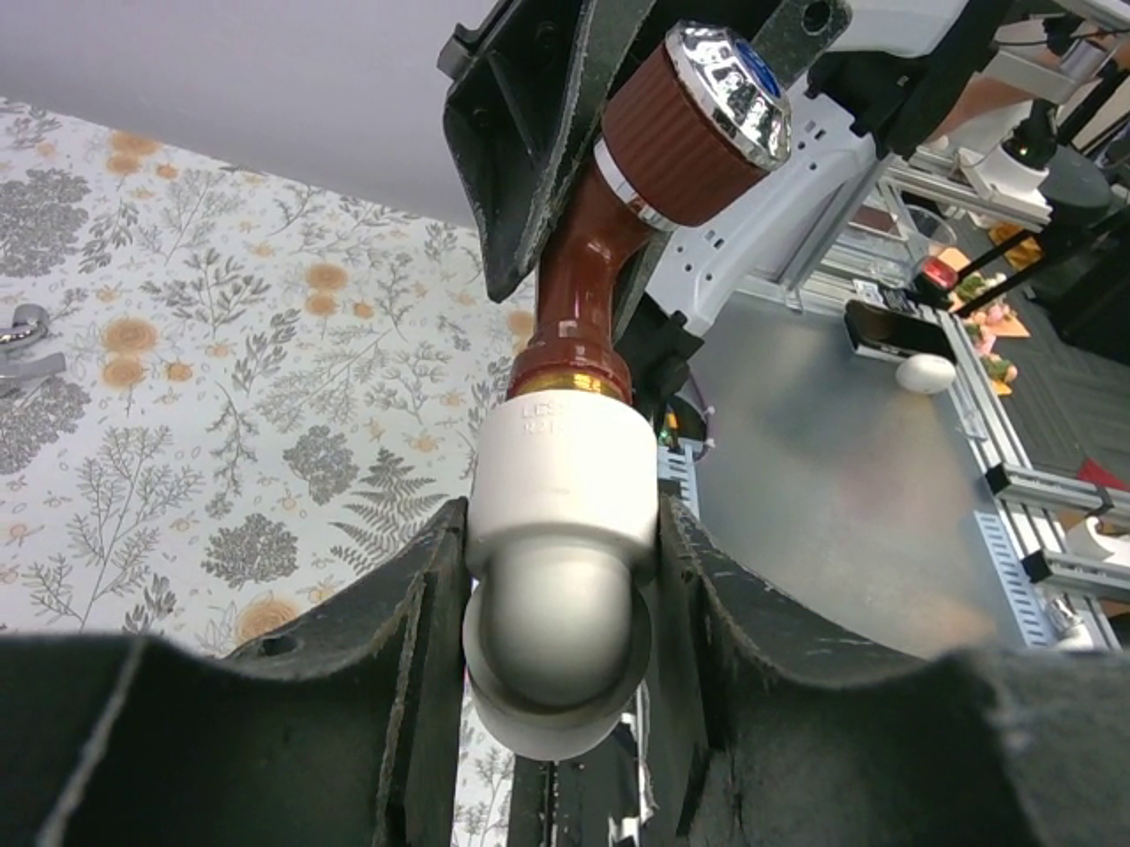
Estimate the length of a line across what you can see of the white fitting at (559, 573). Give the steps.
Physical size ≈ 6.6 cm
Edges: (551, 758), (568, 390)
Size in pixels = √((568 − 551)² + (758 − 390)²) = 368 px
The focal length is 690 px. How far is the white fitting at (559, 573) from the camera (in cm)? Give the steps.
Distance = focal length × physical size ÷ size in pixels = 690 × 6.6 ÷ 368 = 12.4 cm
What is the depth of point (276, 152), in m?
0.791
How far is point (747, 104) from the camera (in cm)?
14.3
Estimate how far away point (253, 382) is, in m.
0.583
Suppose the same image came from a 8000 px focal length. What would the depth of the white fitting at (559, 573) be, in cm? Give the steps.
Distance = focal length × physical size ÷ size in pixels = 8000 × 6.6 ÷ 368 = 143.5 cm
